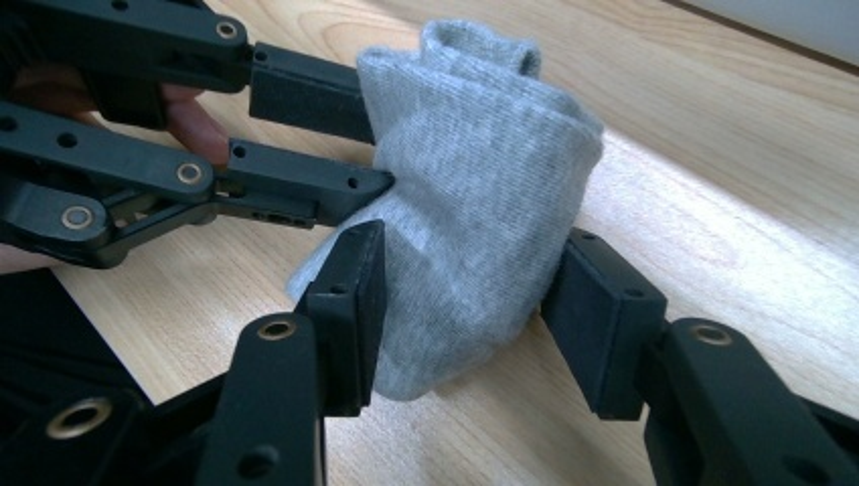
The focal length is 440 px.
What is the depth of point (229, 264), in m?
0.15
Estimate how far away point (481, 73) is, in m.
0.08
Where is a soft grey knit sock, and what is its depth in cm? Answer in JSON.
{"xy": [491, 142], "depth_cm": 7.8}
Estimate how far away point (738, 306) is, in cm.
10.5
